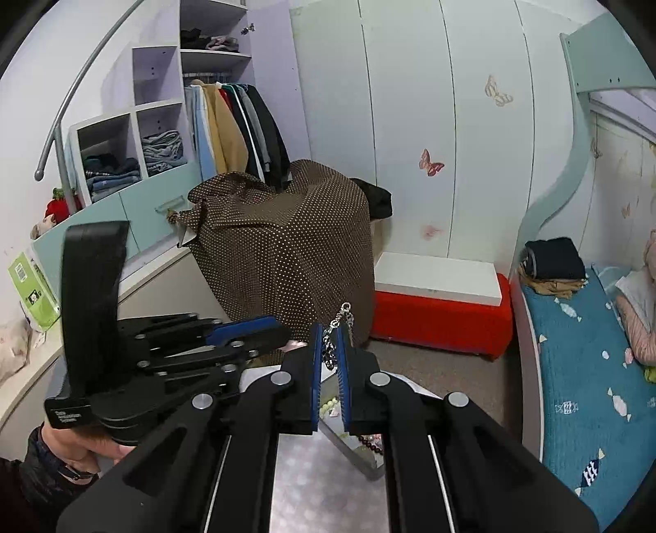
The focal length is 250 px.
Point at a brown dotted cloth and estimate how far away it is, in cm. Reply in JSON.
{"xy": [290, 254], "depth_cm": 66.4}
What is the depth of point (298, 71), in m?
1.023
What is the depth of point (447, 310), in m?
1.014
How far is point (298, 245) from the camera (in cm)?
67.8
